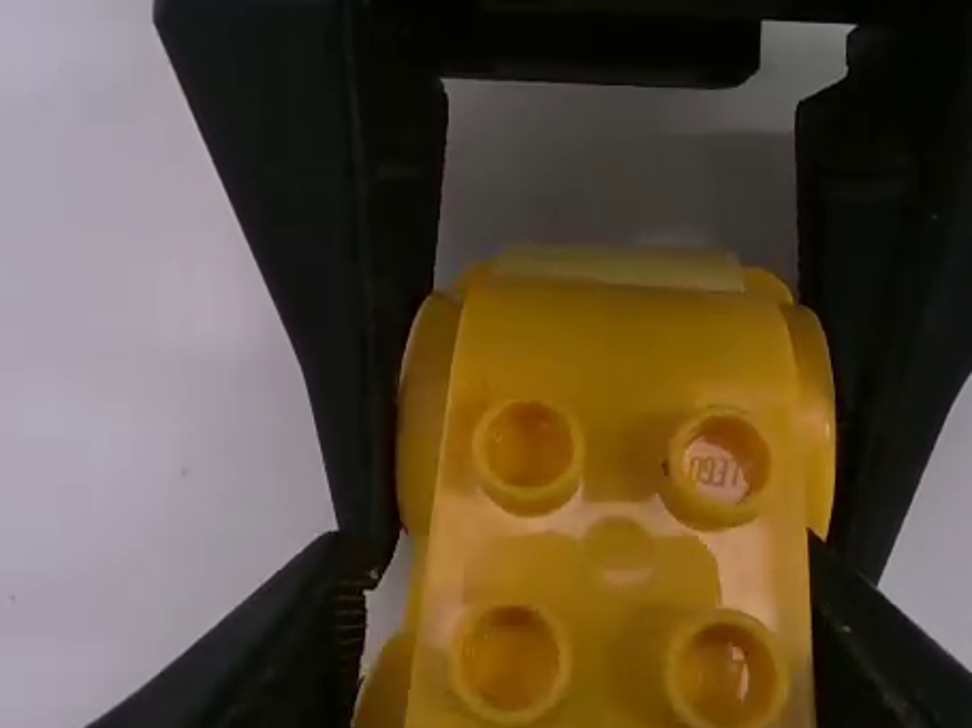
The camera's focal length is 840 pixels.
Give the up/down error between the gripper's forward axis and the yellow block at x=626, y=554, measured in the wrist camera view. 0.020 metres up
How much do the fingers need to go left or right to get in line with the yellow block at x=626, y=554? 0.006 metres right
